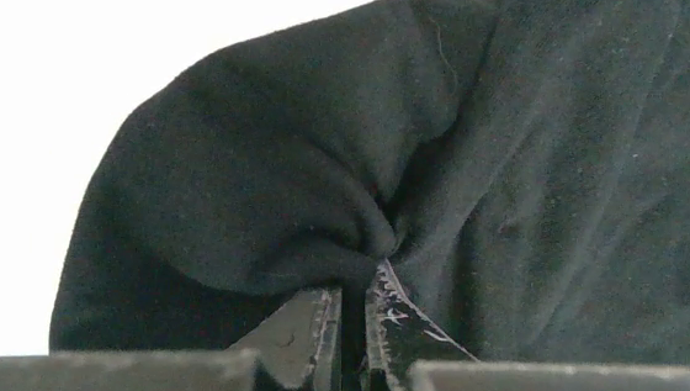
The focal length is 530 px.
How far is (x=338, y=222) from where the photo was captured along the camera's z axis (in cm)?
13.1

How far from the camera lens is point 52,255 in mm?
129

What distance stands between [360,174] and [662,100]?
0.10 m

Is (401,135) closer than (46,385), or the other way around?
(46,385)

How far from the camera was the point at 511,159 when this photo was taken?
0.486 feet

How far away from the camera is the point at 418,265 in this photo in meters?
0.15

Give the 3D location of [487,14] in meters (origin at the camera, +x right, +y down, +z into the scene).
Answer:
(0.036, -0.046, 0.133)

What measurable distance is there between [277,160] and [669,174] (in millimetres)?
136

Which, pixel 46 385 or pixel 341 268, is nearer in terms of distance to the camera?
pixel 46 385

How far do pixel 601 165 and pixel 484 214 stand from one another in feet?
0.13

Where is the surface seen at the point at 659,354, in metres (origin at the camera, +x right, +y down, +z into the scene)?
(0.128, 0.064, 0.209)

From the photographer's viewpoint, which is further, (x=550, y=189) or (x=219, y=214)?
(x=550, y=189)

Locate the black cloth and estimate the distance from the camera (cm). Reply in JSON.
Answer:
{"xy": [526, 144], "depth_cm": 14.9}

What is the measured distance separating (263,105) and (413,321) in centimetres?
6.2

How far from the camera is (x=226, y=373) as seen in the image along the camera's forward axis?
0.03 m

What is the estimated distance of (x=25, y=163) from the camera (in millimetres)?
119

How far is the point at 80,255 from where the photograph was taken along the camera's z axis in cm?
12.9

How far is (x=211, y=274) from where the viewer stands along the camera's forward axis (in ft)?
0.43
